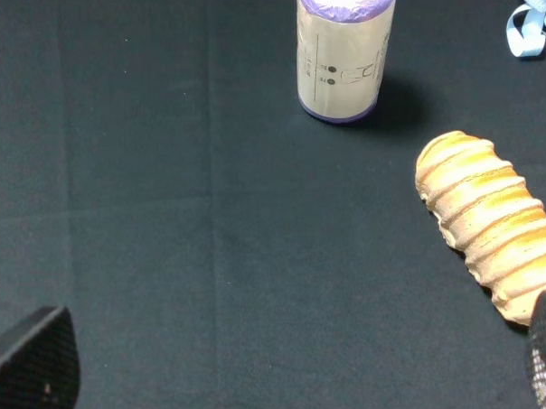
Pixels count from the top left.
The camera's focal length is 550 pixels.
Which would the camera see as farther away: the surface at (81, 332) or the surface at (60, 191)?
the surface at (60, 191)
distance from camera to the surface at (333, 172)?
0.411 m
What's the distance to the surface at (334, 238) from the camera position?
0.384 m
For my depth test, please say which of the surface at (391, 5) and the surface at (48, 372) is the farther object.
the surface at (391, 5)
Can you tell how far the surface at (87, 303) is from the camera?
0.365 m
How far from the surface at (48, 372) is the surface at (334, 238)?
0.301 m
